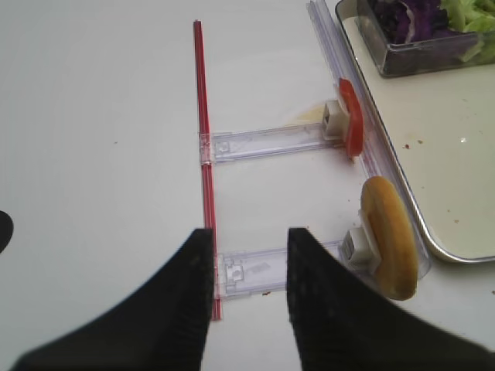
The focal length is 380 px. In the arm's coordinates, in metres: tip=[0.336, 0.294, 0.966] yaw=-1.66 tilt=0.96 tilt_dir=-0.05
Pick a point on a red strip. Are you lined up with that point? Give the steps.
Red strip: at (206, 171)
Going straight down, the gripper lands at: (264, 353)
Error right in the picture ≈ -0.054 m
Error up in the picture ≈ 0.171 m
Picture right, in the arm's axes = (cos(yaw), sin(yaw)) = (cos(-1.66), sin(-1.66)) = (-0.089, -0.996)
Picture up, in the arm's axes = (-sin(yaw), cos(yaw)) = (0.996, -0.089)
Move = error right · picture right + error up · picture up = -0.054 · (-0.089, -0.996) + 0.171 · (0.996, -0.089) = (0.175, 0.039) m
Target = tip + move = (0.336, 0.294) + (0.175, 0.039) = (0.511, 0.333) m
Distance to move = √(0.175² + 0.039²) = 0.179 m
Lined up (within 0.02 m)? 0.179 ≥ 0.02, so no
